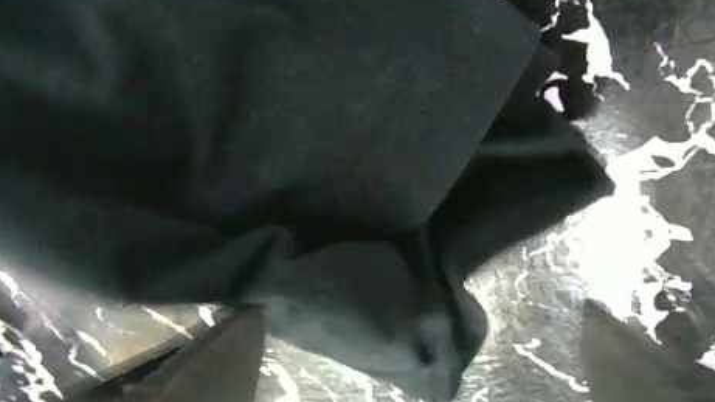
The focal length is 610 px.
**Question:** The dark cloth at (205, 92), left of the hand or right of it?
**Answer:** left

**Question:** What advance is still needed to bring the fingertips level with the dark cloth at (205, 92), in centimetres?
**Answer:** 4

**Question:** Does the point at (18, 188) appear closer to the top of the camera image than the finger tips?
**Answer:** yes

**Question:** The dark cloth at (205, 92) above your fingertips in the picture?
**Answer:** yes

